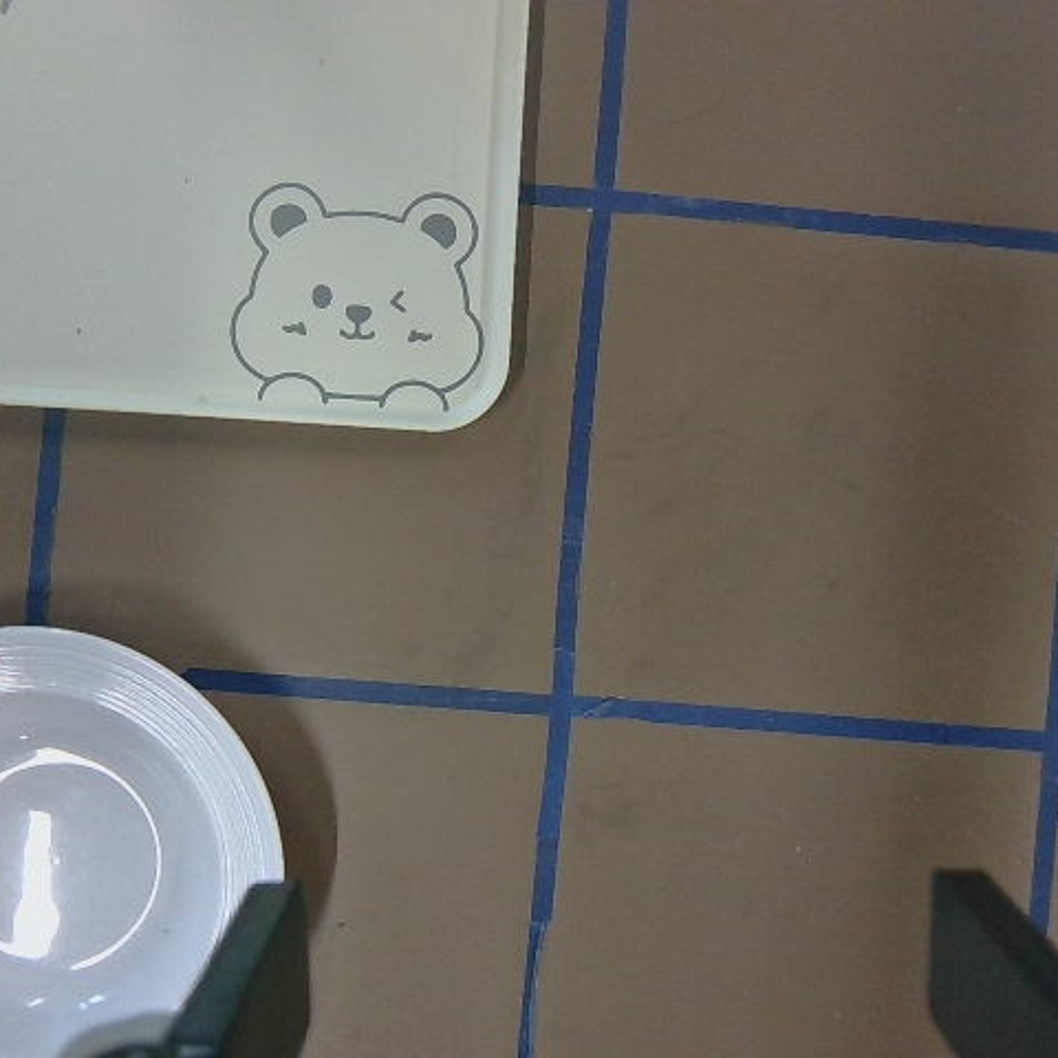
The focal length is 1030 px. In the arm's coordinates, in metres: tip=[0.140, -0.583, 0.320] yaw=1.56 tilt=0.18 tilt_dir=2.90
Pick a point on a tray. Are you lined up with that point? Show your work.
Tray: pixel (181, 208)
Going straight down, the gripper lands at: (537, 696)
Gap right in the image: about -0.160 m
Gap up in the image: about 0.229 m
Image right, in the arm's axes = (cos(yaw), sin(yaw)) = (cos(1.56), sin(1.56)) = (0.011, 1.000)
Image up, in the arm's axes = (-sin(yaw), cos(yaw)) = (-1.000, 0.011)
Move = gap right * image right + gap up * image up = -0.160 * (0.011, 1.000) + 0.229 * (-1.000, 0.011) = (-0.231, -0.157) m
Goal = tip + move = (0.140, -0.583) + (-0.231, -0.157) = (-0.091, -0.740) m
Distance to move = sqrt((-0.231)^2 + (-0.157)^2) = 0.279 m
Lined up (within 0.02 m)? 0.279 >= 0.02, so no
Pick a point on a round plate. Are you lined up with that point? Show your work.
Round plate: pixel (54, 825)
Going straight down, the gripper lands at: (537, 696)
Gap right in the image: about -0.222 m
Gap up in the image: about -0.053 m
Image right, in the arm's axes = (cos(yaw), sin(yaw)) = (cos(1.56), sin(1.56)) = (0.011, 1.000)
Image up, in the arm's axes = (-sin(yaw), cos(yaw)) = (-1.000, 0.011)
Move = gap right * image right + gap up * image up = -0.222 * (0.011, 1.000) + (-0.053) * (-1.000, 0.011) = (0.051, -0.223) m
Goal = tip + move = (0.140, -0.583) + (0.051, -0.223) = (0.191, -0.806) m
Distance to move = sqrt(0.051^2 + (-0.223)^2) = 0.229 m
Lined up (within 0.02 m)? 0.229 >= 0.02, so no
